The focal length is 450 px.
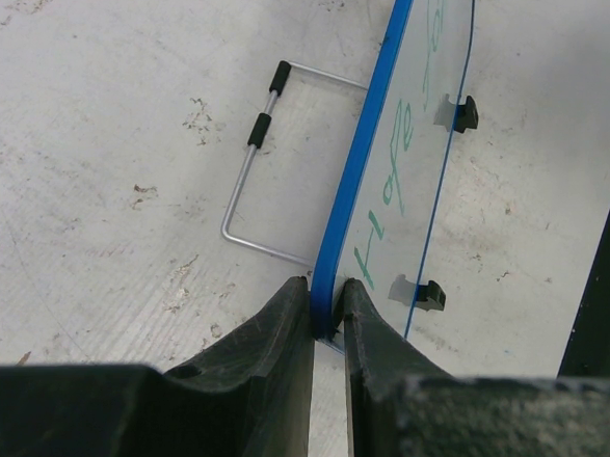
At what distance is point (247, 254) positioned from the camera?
0.322 m

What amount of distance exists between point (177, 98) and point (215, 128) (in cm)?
3.5

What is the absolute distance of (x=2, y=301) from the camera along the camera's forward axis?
0.284 meters

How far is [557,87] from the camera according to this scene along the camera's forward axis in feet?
1.394

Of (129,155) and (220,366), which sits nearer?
(220,366)

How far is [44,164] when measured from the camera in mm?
309

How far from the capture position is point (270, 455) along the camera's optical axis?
0.234 feet

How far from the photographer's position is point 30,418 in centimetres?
3.4

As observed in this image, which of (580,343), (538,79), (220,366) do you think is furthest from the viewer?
(538,79)

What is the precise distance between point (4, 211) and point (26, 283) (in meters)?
0.048

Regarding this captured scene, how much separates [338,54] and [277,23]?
0.055m

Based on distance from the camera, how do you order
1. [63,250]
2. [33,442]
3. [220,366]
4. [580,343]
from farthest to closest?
[580,343] → [63,250] → [220,366] → [33,442]

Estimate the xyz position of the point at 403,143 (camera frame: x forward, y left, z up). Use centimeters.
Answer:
(17.9, -4.0, 3.4)

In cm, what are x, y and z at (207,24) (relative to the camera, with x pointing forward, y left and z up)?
(36.0, 7.5, 15.9)

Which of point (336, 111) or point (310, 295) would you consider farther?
point (336, 111)

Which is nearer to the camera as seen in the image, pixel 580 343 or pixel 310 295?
pixel 310 295

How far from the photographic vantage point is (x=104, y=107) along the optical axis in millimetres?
327

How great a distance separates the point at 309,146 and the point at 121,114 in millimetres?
136

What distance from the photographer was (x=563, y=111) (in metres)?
0.419

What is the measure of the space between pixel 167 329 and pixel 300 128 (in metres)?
0.177

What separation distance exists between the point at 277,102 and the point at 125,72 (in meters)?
0.111

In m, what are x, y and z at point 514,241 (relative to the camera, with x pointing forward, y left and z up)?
(0.371, -0.180, -0.011)

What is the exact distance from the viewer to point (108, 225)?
30.8 cm
